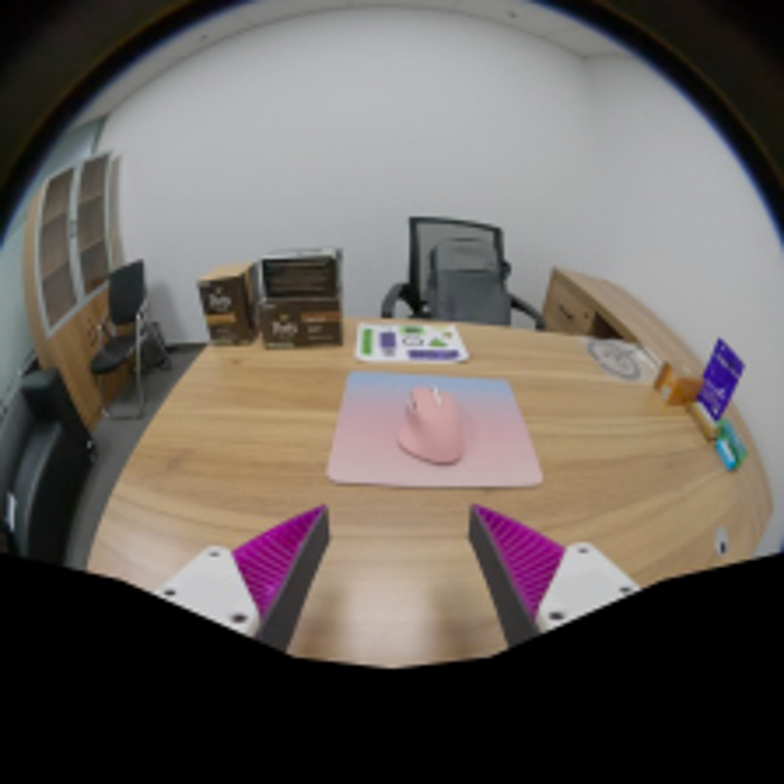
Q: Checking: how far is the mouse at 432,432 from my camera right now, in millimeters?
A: That's 356 millimeters.
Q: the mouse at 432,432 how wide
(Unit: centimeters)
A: Looks like 7.8 centimeters.
